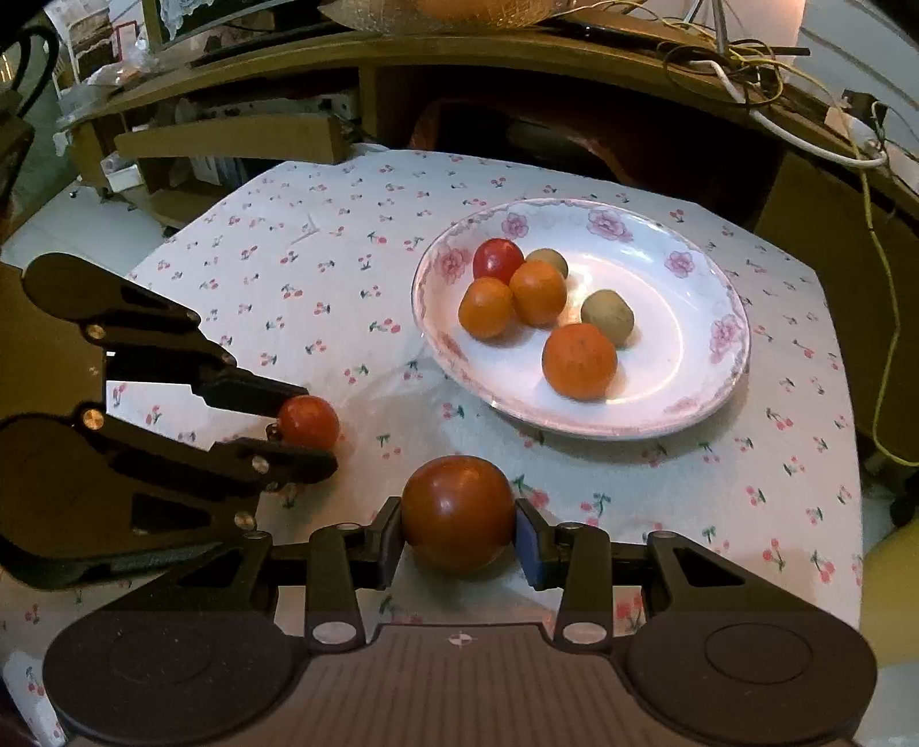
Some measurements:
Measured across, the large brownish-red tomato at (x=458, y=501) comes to 0.04m.
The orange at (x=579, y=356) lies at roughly 0.18m from the camera.
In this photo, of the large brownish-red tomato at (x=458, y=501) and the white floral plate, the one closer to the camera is the large brownish-red tomato.
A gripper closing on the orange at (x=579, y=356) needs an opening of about 0.04m.
